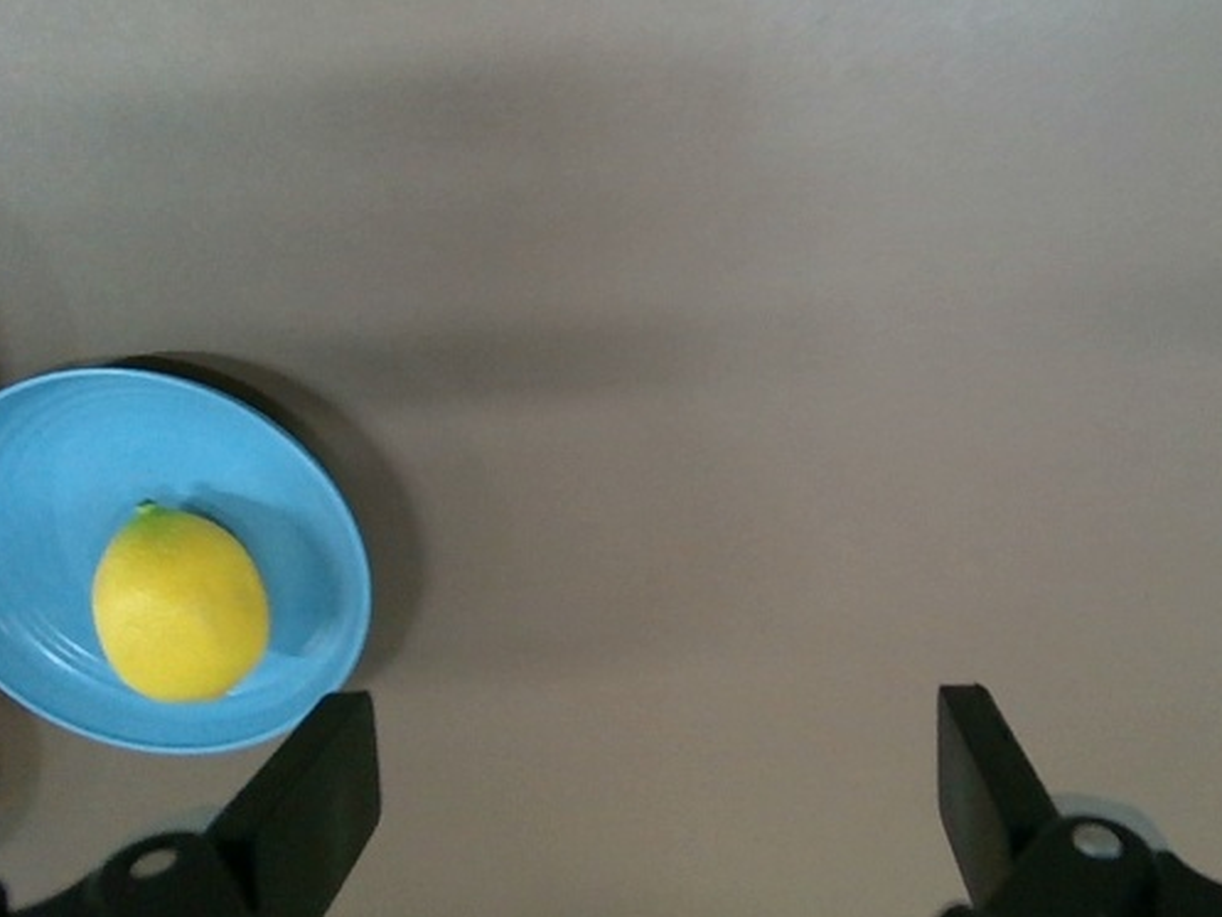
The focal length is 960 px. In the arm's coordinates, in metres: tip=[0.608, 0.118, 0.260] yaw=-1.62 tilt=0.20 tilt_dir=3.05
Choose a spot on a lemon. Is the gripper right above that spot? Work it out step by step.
Lemon: at (180, 601)
Spot straight below the gripper: (697, 299)
Error right in the image ≈ -0.217 m
Error up in the image ≈ -0.113 m
Image right, in the arm's axes = (cos(yaw), sin(yaw)) = (cos(-1.62), sin(-1.62)) = (-0.049, -0.999)
Image up, in the arm's axes = (-sin(yaw), cos(yaw)) = (0.999, -0.049)
Move = error right × image right + error up × image up = -0.217 × (-0.049, -0.999) + (-0.113) × (0.999, -0.049) = (-0.102, 0.222) m
Target = tip + move = (0.608, 0.118) + (-0.102, 0.222) = (0.506, 0.340) m
Distance to move = √((-0.102)² + 0.222²) = 0.244 m
Lined up (within 0.02 m)? 0.244 ≥ 0.02, so no
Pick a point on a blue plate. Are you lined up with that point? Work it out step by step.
Blue plate: at (47, 465)
Spot straight below the gripper: (697, 299)
Error right in the image ≈ -0.293 m
Error up in the image ≈ -0.070 m
Image right, in the arm's axes = (cos(yaw), sin(yaw)) = (cos(-1.62), sin(-1.62)) = (-0.049, -0.999)
Image up, in the arm's axes = (-sin(yaw), cos(yaw)) = (0.999, -0.049)
Move = error right × image right + error up × image up = -0.293 × (-0.049, -0.999) + (-0.070) × (0.999, -0.049) = (-0.056, 0.296) m
Target = tip + move = (0.608, 0.118) + (-0.056, 0.296) = (0.552, 0.414) m
Distance to move = √((-0.056)² + 0.296²) = 0.301 m
Lined up (within 0.02 m)? 0.301 ≥ 0.02, so no
